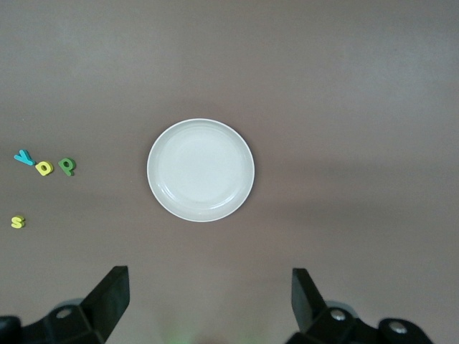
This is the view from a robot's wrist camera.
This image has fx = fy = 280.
**The beige plate near (201, 170), left or right of the fingertips, and how much? A rough figure will do.**
Left: 42 millimetres.

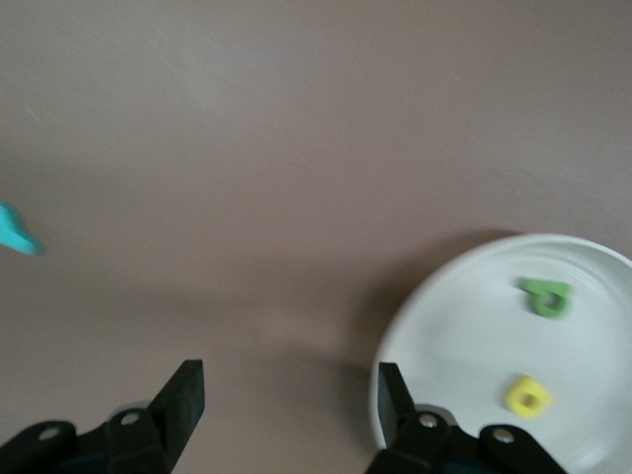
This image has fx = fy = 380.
**The beige plate near (444, 341), left or right of the fingertips, and how much? A rough figure will do.**
Right: 95 millimetres.

